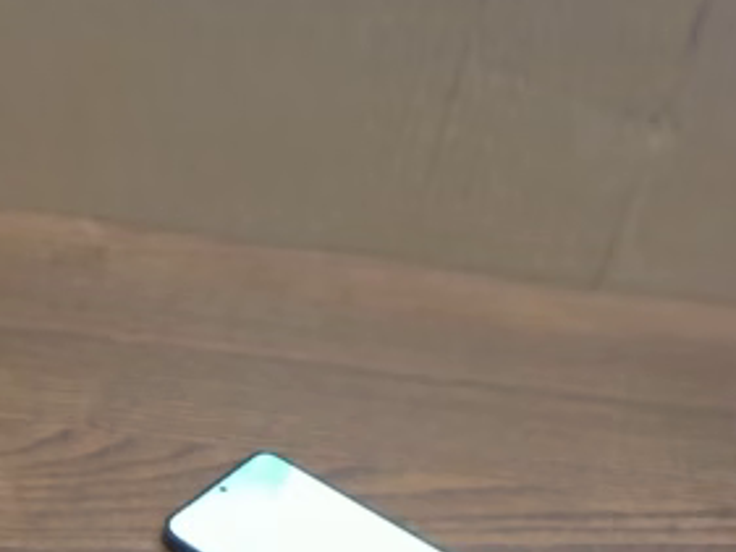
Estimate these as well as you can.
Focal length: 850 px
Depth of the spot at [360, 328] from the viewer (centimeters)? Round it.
approximately 53 cm
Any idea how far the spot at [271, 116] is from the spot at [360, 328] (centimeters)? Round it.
approximately 16 cm
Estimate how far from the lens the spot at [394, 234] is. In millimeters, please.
approximately 642 mm
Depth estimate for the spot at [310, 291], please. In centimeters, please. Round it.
approximately 56 cm
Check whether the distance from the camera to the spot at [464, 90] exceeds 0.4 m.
yep
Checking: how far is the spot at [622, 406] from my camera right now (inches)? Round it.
approximately 20 in
